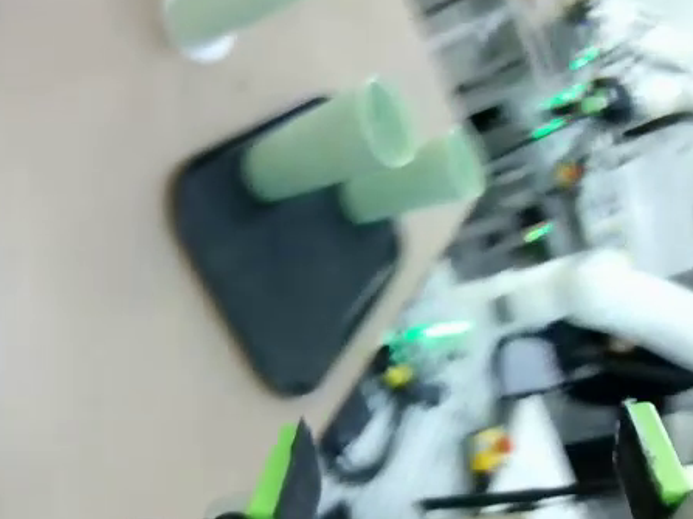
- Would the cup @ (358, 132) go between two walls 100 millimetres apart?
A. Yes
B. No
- A
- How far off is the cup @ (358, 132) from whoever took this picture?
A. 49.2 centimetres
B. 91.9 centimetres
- A
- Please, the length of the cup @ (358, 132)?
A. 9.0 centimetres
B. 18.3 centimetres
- B
